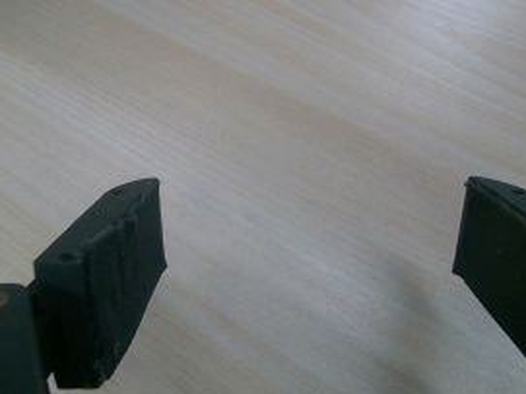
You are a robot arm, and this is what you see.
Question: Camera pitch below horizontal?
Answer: Approx. 64 degrees.

